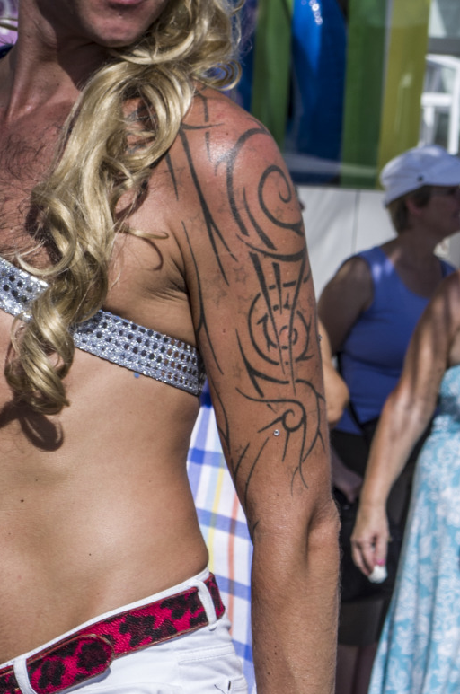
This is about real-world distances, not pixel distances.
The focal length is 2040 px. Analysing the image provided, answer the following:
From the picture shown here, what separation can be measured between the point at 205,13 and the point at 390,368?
5033 millimetres

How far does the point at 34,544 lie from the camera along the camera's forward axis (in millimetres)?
2364

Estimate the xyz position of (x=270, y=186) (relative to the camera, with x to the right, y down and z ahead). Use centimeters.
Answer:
(5, -19, 239)

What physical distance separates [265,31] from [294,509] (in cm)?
840

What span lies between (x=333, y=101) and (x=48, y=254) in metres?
7.82

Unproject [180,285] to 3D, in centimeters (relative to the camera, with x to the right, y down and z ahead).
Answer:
(-6, -7, 240)

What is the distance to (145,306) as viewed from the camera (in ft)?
7.80

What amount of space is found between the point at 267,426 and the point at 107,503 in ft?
0.72

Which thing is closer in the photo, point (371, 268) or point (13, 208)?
point (13, 208)

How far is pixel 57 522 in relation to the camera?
92.6 inches

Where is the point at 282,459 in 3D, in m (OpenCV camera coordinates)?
(0.06, 0.13, 2.42)

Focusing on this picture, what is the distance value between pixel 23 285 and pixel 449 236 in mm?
5256

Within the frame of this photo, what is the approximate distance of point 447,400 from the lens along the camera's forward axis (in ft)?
21.1

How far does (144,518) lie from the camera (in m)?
2.36

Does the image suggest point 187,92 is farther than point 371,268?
No

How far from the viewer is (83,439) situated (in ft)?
7.71

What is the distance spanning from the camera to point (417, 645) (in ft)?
21.2

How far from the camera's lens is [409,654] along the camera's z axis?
6.46 m

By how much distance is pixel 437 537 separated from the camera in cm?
638

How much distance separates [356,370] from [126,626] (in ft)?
17.1
